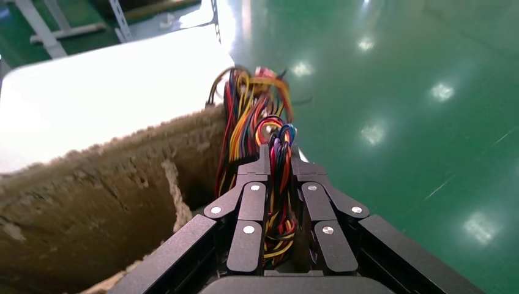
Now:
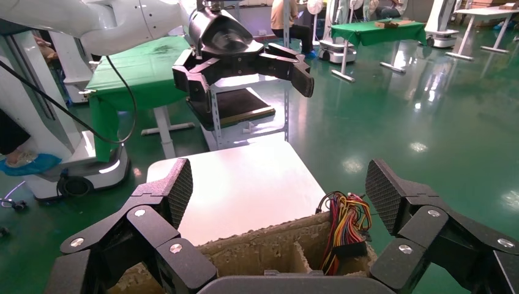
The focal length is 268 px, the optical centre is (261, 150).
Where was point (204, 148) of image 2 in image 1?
hidden
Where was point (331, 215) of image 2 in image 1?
[226, 109]
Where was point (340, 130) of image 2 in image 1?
[283, 25]
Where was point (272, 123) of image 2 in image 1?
[197, 13]
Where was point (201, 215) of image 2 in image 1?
[84, 135]
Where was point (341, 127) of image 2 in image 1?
[284, 22]
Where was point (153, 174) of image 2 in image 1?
[11, 85]
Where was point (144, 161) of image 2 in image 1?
hidden
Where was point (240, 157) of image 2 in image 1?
[143, 54]
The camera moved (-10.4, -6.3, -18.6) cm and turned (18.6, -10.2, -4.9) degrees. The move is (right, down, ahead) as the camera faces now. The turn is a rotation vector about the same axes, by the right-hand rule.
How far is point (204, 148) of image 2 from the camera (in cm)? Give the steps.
Same point in image 1: hidden, so can't triangulate
Depth ≈ 228.9 cm
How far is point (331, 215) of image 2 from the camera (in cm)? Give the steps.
Same point in image 1: (226, 109)
Lens distortion: small
Corrected for the turn = (226, 109) rotated by (-18.6, 10.2, 4.9) degrees = (274, 196)
Disparity in x = 274 − 331 = -57 px
Pixels from centre = 274 − 261 = 13 px
Depth = (focal length × move right − pixels from centre × move ahead) ÷ disparity = (268 × (-10.4) − 13 × (-18.6)) ÷ (-57) = (-2787.2 − (-241.8)) ÷ (-57) = -2545.4 ÷ (-57) = 44.7 cm
